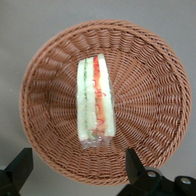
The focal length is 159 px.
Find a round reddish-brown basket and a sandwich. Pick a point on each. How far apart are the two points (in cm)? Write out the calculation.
Round reddish-brown basket: pixel (152, 102), depth ≈ 30.5 cm
Sandwich: pixel (95, 98), depth ≈ 22.4 cm
Gap across the image ≈ 11.1 cm
Depth gap = 30.5 − 22.4 = 8.1 cm
Straight-line distance = √(gap across the image² + depth gap²) = √(11.1² + 8.1²) = 13.7 cm
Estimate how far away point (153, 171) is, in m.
0.108
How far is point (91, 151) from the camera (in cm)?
33.0
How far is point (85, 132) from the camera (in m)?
0.201
